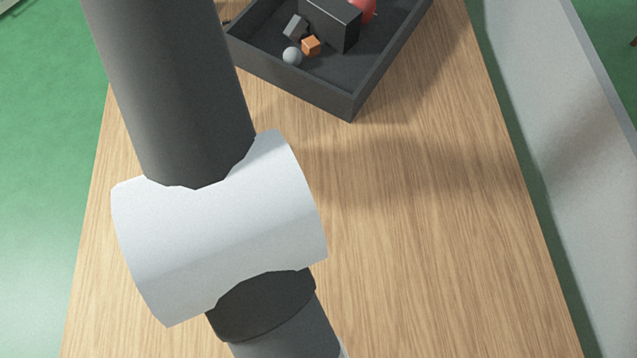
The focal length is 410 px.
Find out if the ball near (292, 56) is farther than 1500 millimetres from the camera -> No.
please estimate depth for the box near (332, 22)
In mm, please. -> 823 millimetres.
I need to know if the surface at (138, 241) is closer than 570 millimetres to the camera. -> Yes.
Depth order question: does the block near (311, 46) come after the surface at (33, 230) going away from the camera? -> No.
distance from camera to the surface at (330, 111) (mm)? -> 804 millimetres.
